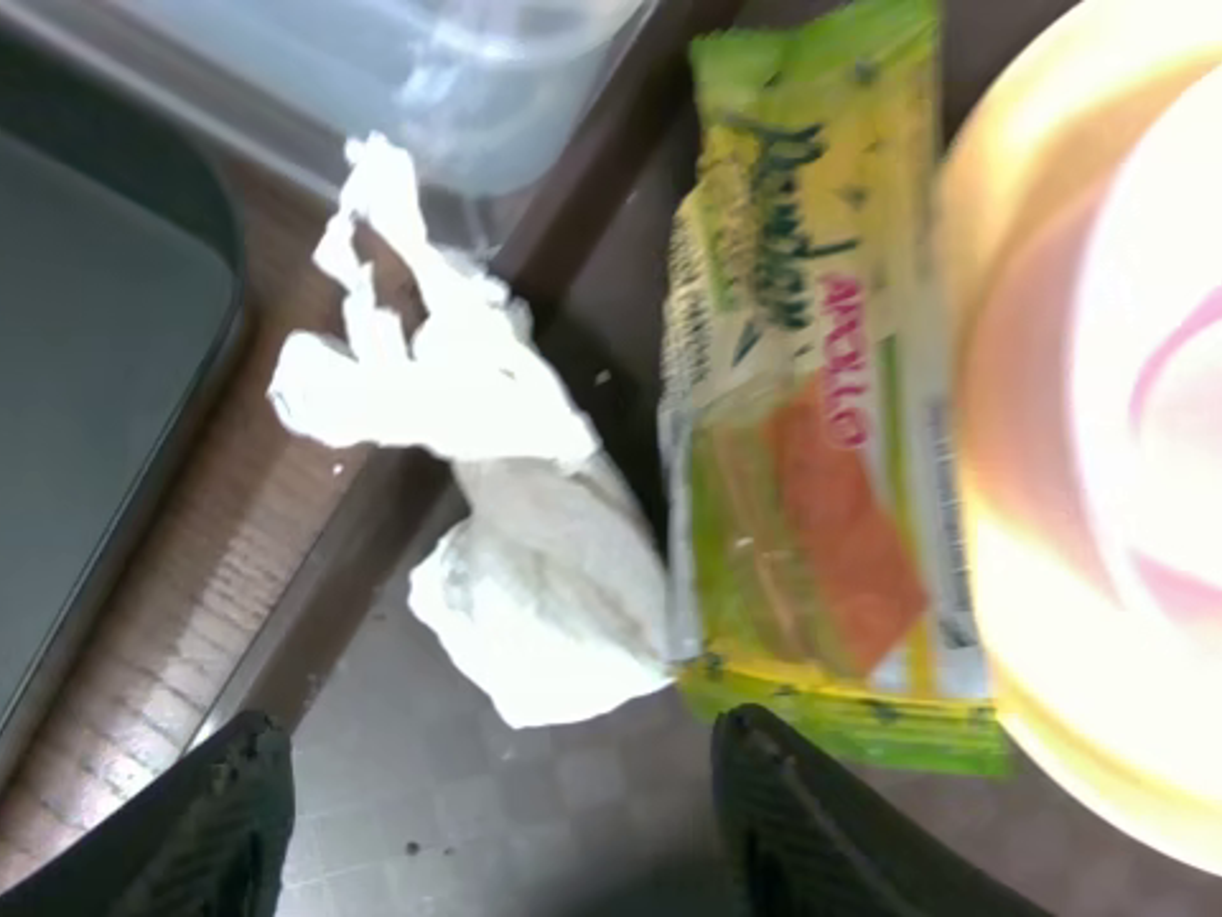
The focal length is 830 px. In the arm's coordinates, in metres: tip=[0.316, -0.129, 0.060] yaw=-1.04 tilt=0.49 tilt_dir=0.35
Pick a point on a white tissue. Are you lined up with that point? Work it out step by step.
White tissue: pixel (535, 587)
Going straight down, the gripper lands at: (464, 664)
Gap right in the picture ≈ 0.012 m
Gap up in the picture ≈ 0.014 m
Picture right, in the arm's axes = (cos(yaw), sin(yaw)) = (cos(-1.04), sin(-1.04)) = (0.506, -0.862)
Picture up, in the arm's axes = (-sin(yaw), cos(yaw)) = (0.862, 0.506)
Move = gap right * picture right + gap up * picture up = 0.012 * (0.506, -0.862) + 0.014 * (0.862, 0.506) = (0.018, -0.003) m
Target = tip + move = (0.316, -0.129) + (0.018, -0.003) = (0.334, -0.132) m
Length of the move = sqrt(0.018^2 + (-0.003)^2) = 0.018 m
Lined up (within 0.02 m)? 0.018 < 0.02, so yes
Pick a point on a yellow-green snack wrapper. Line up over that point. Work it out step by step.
Yellow-green snack wrapper: pixel (808, 332)
Going straight down, the gripper lands at: (464, 664)
Gap right in the picture ≈ 0.057 m
Gap up in the picture ≈ 0.057 m
Picture right, in the arm's axes = (cos(yaw), sin(yaw)) = (cos(-1.04), sin(-1.04)) = (0.506, -0.862)
Picture up, in the arm's axes = (-sin(yaw), cos(yaw)) = (0.862, 0.506)
Move = gap right * picture right + gap up * picture up = 0.057 * (0.506, -0.862) + 0.057 * (0.862, 0.506) = (0.078, -0.020) m
Target = tip + move = (0.316, -0.129) + (0.078, -0.020) = (0.394, -0.149) m
Length of the move = sqrt(0.078^2 + (-0.020)^2) = 0.081 m
Lined up already (within 0.02 m)? 0.081 >= 0.02, so no
